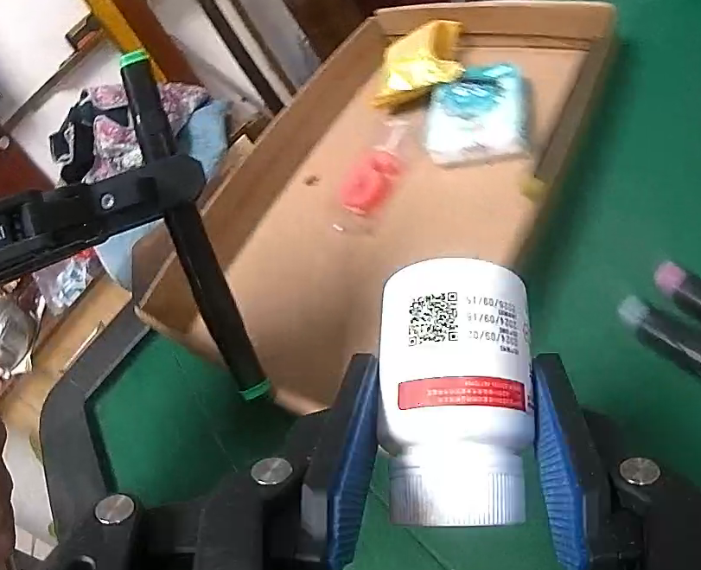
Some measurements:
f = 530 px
camera range to the marker located at (194,241) = 0.205 m
the white bottle located at (455,354) distance to camera = 0.101 m
estimated depth of pixel (553,47) = 0.323 m
pixel (255,265) distance to camera = 0.331 m
measured distance the marker located at (194,241) to the white bottle located at (455,354) = 0.135 m
depth of pixel (234,12) = 1.611 m
